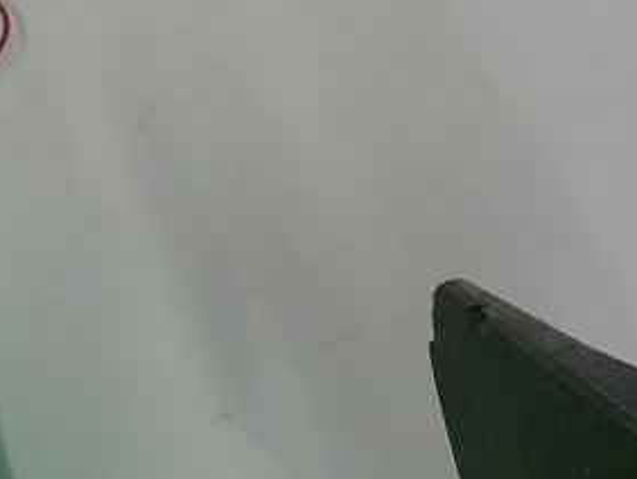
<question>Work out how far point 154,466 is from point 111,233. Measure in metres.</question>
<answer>0.103 m or so.</answer>
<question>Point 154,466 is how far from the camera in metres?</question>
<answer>0.374 m or so.</answer>
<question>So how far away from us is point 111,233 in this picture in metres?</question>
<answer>0.390 m.</answer>
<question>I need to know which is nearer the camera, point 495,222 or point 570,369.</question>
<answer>That's point 570,369.</answer>
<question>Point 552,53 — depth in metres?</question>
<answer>0.407 m.</answer>
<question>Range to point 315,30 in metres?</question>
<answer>Close to 0.407 m.</answer>
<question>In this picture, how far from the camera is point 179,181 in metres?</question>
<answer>0.394 m from the camera.</answer>
